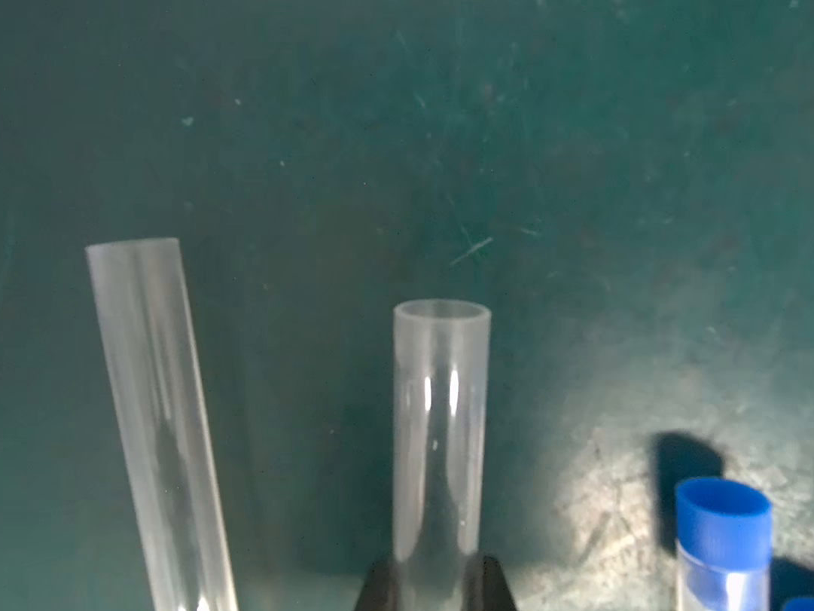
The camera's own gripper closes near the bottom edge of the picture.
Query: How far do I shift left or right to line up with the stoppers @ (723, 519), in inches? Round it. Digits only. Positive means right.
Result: 2
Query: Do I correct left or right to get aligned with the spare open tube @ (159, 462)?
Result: left
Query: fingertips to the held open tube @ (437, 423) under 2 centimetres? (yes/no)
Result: no
